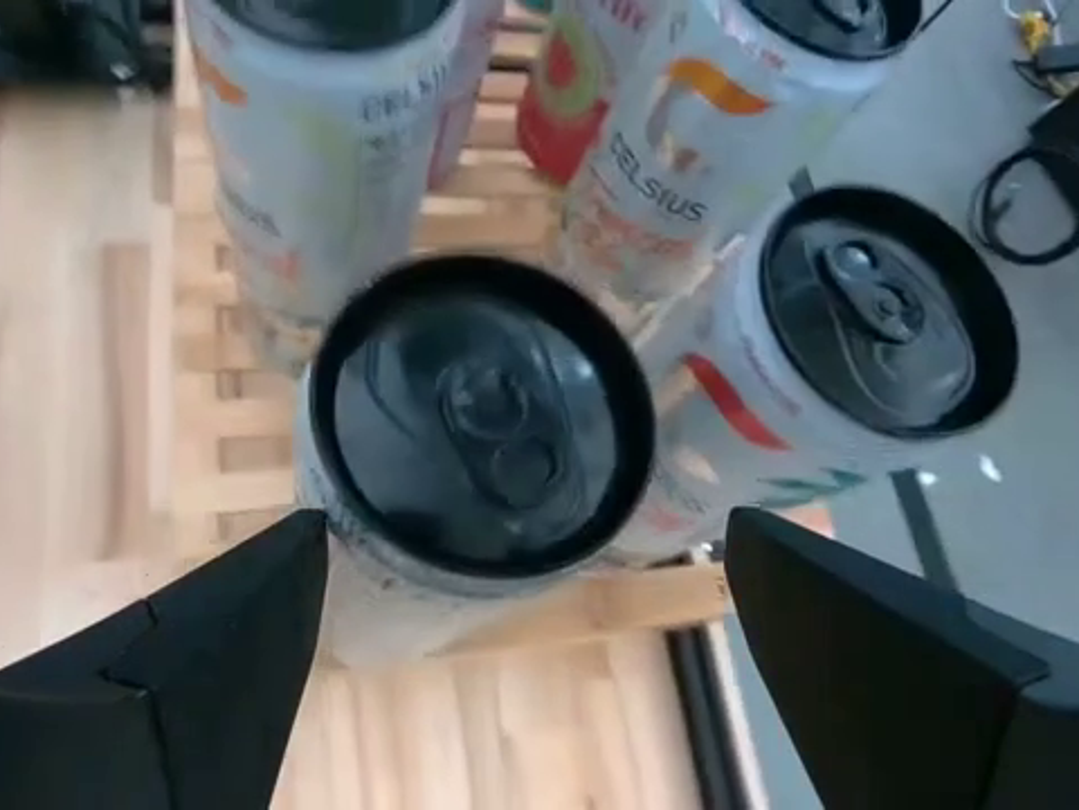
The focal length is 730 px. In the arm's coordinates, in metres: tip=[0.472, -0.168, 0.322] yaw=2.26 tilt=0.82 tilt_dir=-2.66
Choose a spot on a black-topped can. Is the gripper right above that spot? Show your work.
Black-topped can: at (477, 428)
Where the gripper would land: (533, 532)
Error right in the picture ≈ -0.010 m
Error up in the picture ≈ 0.013 m
Picture right, in the arm's axes = (cos(yaw), sin(yaw)) = (cos(2.26), sin(2.26)) = (-0.636, 0.772)
Picture up, in the arm's axes = (-sin(yaw), cos(yaw)) = (-0.772, -0.636)
Move = error right * picture right + error up * picture up = -0.010 * (-0.636, 0.772) + 0.013 * (-0.772, -0.636) = (-0.004, -0.016) m
Target = tip + move = (0.472, -0.168) + (-0.004, -0.016) = (0.468, -0.184) m
Length of the move = sqrt((-0.004)^2 + (-0.016)^2) = 0.016 m
Lined up (within 0.02 m)? 0.016 < 0.02, so yes
